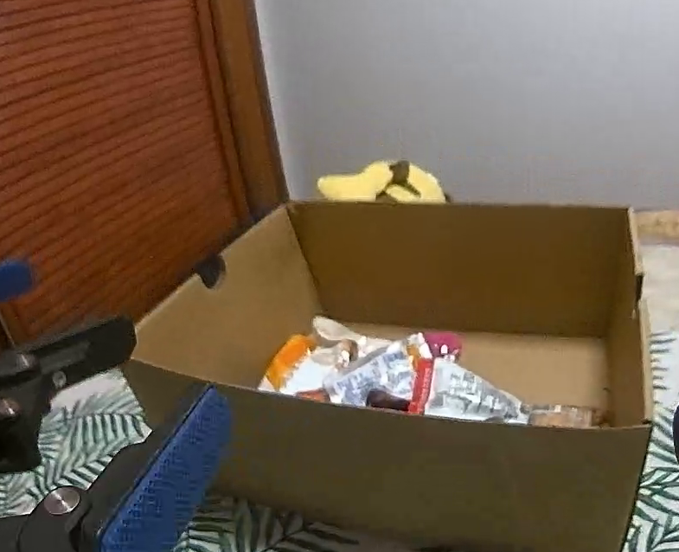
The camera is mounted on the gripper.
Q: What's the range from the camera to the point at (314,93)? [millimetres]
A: about 2271 millimetres
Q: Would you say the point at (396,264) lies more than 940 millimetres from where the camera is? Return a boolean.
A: false
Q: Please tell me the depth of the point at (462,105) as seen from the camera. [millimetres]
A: about 2004 millimetres
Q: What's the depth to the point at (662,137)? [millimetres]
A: about 1697 millimetres
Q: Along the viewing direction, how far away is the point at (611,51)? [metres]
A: about 1.629 metres
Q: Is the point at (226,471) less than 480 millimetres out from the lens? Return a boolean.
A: true
